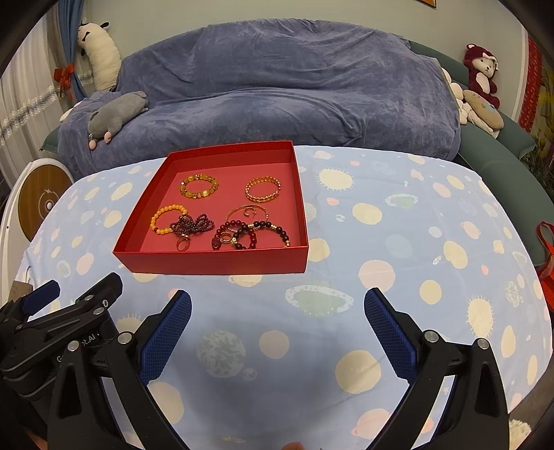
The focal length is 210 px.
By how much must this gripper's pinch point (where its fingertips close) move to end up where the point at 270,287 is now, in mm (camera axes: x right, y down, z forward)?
(-9, 24, 105)

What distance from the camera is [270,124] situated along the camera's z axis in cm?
76.9

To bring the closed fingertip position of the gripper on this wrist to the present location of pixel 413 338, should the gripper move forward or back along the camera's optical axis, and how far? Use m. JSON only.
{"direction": "back", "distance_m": 0.064}

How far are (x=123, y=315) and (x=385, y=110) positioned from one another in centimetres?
110.0

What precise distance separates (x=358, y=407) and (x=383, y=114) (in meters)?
0.99

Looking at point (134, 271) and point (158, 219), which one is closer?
point (134, 271)

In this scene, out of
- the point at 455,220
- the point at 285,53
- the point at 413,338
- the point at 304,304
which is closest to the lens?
the point at 413,338

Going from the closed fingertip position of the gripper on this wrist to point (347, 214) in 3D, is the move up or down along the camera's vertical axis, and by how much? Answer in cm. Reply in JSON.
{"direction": "up", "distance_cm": 6.4}

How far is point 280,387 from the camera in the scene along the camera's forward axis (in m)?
0.16

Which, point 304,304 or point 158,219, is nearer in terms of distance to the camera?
point 304,304

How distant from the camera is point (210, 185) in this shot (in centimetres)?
36.2

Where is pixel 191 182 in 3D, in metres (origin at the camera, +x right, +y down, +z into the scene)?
(-0.161, -0.094, 0.370)

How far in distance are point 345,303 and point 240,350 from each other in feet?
0.40

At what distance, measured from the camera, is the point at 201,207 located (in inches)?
12.78

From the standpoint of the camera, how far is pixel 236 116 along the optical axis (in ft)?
2.52

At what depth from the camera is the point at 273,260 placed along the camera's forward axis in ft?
0.72

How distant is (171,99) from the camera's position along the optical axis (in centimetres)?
104.4

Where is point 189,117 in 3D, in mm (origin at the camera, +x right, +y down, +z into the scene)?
(-391, -514, 794)

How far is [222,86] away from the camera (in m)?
0.98

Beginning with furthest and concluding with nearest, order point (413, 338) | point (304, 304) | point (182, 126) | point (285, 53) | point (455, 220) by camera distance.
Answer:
point (285, 53) > point (182, 126) > point (455, 220) > point (304, 304) > point (413, 338)

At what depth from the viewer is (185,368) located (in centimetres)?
17.3

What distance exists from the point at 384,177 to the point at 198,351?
0.41m

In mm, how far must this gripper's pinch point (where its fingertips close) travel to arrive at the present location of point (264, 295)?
105

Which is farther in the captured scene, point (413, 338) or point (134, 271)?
point (134, 271)

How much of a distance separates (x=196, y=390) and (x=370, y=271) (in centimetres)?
23.5

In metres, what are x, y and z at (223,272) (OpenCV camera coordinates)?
(-0.063, 0.045, 0.240)

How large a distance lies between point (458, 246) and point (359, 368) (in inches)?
9.74
